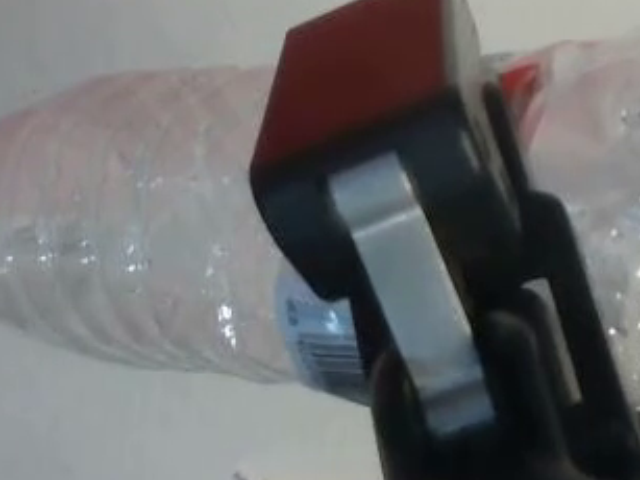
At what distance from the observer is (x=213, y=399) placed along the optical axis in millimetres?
657

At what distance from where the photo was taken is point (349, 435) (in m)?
0.720

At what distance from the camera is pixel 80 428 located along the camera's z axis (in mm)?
639

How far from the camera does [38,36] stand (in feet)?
1.542

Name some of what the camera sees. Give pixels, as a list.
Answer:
- bottle [134,234]
